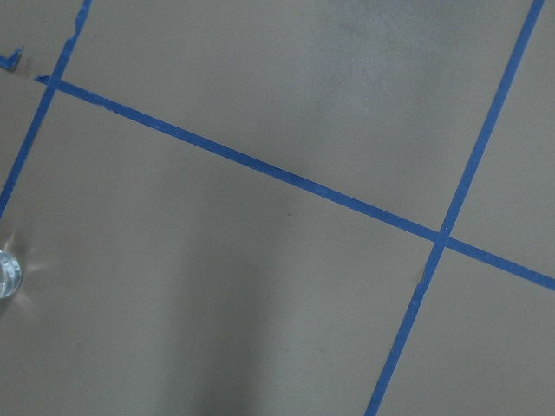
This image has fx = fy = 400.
Query: What's the distance from my viewpoint to the spot at <70, 79>?
Result: approx. 39.0 cm
Query: Tell me the distance from the viewpoint to the spot at <166, 22>.
Result: approx. 38.8 cm
Query: Where along the depth axis is the spot at <97, 68>, counting from the camera?
Result: approx. 38.9 cm
Query: How far is the spot at <336, 296> from me, looking through this camera?
Result: approx. 37.6 cm
Query: How far is it from the spot at <70, 79> over to the spot at <97, 68>?
Result: approx. 2.9 cm
Query: Find the distance between the spot at <117, 191> and the camera.
Result: approx. 38.5 cm
